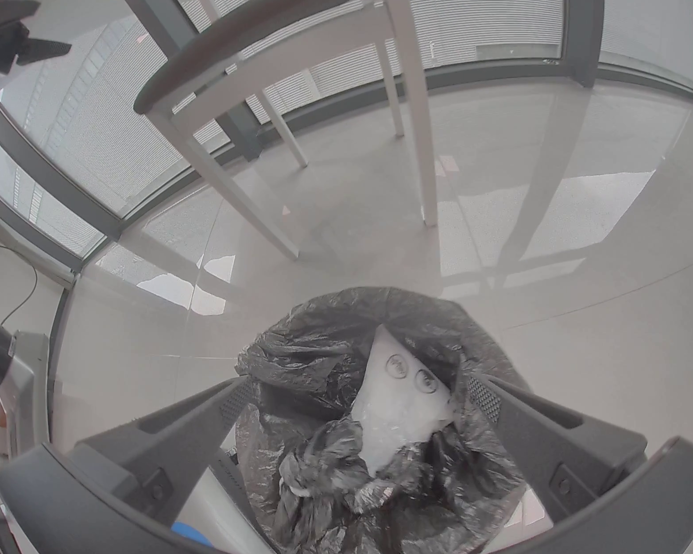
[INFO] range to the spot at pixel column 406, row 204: 50.3 centimeters.
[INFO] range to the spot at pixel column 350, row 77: 71.7 centimeters.
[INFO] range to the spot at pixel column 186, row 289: 67.3 centimeters.
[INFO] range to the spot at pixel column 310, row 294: 49.5 centimeters.
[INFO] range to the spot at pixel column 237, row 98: 22.1 centimeters.
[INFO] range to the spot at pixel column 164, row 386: 54.1 centimeters.
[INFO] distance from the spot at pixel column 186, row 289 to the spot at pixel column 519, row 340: 89.0 centimeters.
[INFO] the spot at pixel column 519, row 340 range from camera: 31.1 centimeters.
